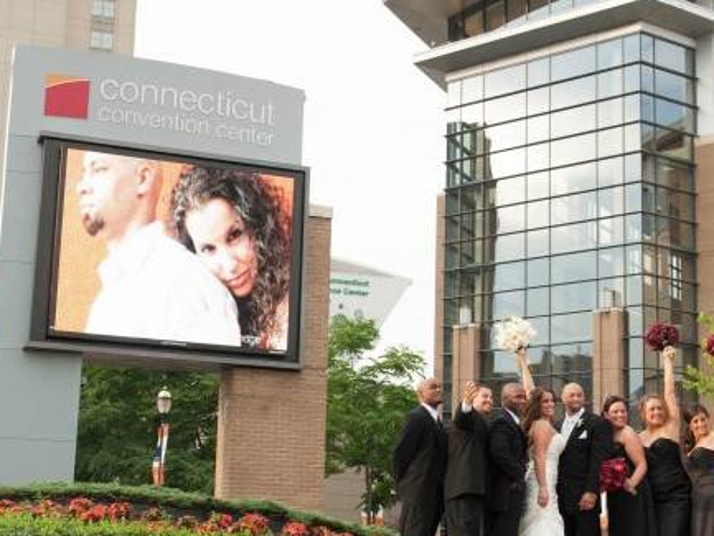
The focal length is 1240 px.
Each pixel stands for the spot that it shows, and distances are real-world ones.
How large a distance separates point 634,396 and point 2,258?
31.3 meters

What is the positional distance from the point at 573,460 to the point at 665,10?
133 ft

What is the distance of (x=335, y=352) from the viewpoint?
1826 inches

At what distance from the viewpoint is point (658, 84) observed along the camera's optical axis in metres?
50.1

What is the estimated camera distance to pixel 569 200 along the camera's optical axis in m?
50.0

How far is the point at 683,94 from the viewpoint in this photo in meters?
50.7

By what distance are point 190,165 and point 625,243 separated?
99.4ft

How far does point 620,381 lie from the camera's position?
4666cm

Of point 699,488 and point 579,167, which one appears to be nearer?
point 699,488

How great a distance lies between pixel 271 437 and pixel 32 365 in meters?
4.14

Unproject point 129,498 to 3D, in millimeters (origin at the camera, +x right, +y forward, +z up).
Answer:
(-2754, 14844, -2791)

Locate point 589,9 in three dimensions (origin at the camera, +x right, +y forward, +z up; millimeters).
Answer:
(9188, 50083, 10216)

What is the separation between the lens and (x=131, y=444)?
30.7 meters

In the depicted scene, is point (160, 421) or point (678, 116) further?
point (678, 116)

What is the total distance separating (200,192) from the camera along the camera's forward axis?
823 inches

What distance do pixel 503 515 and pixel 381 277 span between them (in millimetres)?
59413

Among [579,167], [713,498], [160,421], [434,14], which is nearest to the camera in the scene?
[713,498]

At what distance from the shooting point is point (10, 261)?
19.8 meters

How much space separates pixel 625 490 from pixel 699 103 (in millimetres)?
41607

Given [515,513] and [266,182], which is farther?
[266,182]

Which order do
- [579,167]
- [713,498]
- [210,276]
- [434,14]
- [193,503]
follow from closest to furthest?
[713,498] → [193,503] → [210,276] → [579,167] → [434,14]

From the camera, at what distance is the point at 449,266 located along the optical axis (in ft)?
178

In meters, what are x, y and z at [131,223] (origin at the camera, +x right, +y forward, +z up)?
(-3.69, 20.29, 0.72)
